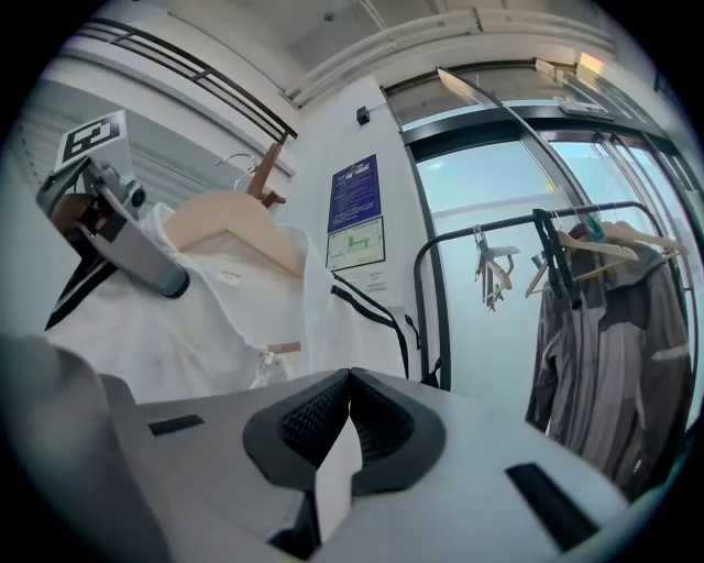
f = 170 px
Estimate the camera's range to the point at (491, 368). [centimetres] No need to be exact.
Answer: 57 centimetres
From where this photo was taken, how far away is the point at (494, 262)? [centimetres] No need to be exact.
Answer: 32 centimetres
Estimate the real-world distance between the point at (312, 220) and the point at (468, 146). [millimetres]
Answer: 1315 millimetres
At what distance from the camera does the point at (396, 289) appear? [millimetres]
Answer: 565 millimetres
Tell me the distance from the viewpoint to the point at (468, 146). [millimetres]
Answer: 899 millimetres
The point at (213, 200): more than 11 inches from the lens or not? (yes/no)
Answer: no
